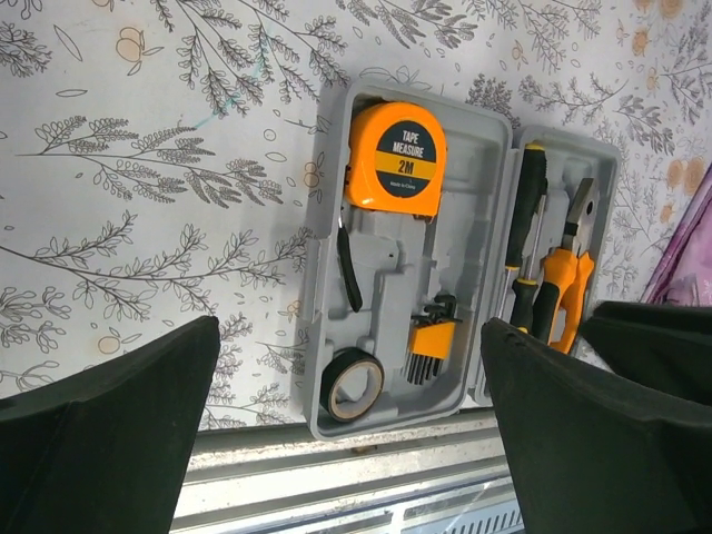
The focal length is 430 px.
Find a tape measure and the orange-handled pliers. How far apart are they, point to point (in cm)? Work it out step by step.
Tape measure: at (396, 141), depth: about 22.5 cm
Orange-handled pliers: at (570, 266), depth: about 32.4 cm
Gap in the image plane: about 15.3 cm
Depth gap = 32.4 - 22.5 = 9.9 cm
Distance = sqrt(gap in the image plane^2 + depth gap^2) = sqrt(15.3^2 + 9.9^2) = 18.2 cm
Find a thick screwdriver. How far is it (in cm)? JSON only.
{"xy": [532, 186], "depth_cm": 28.2}
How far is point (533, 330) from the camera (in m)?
0.327
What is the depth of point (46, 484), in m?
0.067
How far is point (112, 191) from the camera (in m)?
0.190
